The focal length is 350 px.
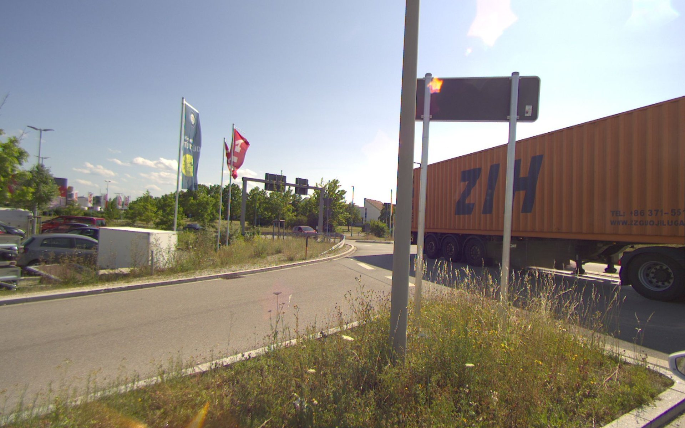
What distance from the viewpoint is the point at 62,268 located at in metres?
9.61

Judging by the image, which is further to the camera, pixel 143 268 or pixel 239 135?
pixel 239 135

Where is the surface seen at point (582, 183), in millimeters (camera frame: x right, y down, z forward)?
(5982, -805, 8846)

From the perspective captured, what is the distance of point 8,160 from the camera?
26.8 ft

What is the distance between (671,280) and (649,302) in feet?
2.71

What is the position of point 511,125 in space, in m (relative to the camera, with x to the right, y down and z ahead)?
(1.88, -0.99, 3.97)

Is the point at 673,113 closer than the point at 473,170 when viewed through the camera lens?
Yes

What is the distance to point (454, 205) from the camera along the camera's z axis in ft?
44.6

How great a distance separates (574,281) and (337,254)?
832 centimetres

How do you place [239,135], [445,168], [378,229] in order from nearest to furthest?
[445,168] < [239,135] < [378,229]

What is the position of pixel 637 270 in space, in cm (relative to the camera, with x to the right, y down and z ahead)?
(645, 114, 775)

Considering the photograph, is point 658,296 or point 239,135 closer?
point 658,296

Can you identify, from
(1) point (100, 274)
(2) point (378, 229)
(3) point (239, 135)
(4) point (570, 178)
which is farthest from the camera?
(2) point (378, 229)

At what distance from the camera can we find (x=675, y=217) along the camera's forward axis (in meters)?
7.04

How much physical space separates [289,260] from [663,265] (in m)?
9.72

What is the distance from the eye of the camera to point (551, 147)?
31.8 ft

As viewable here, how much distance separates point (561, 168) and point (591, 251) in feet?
9.13

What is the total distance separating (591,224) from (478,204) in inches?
157

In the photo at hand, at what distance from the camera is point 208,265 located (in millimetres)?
10646

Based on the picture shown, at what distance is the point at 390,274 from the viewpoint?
9.32 metres

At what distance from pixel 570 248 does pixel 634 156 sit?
3010 mm

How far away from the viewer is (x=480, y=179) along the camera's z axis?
40.4 ft

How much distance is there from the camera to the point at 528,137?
10.4 meters
